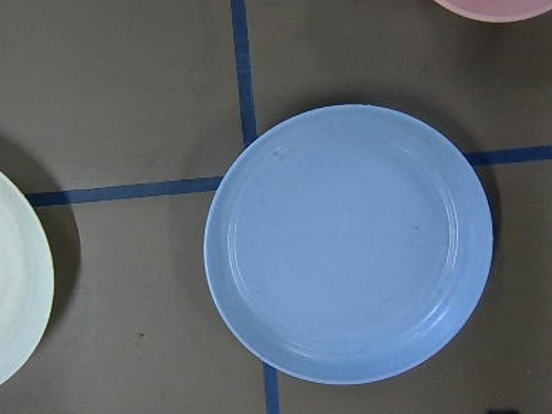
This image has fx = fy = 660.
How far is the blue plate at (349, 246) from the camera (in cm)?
46.4
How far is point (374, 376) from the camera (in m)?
0.483
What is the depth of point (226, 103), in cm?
46.8
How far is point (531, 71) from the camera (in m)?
0.462
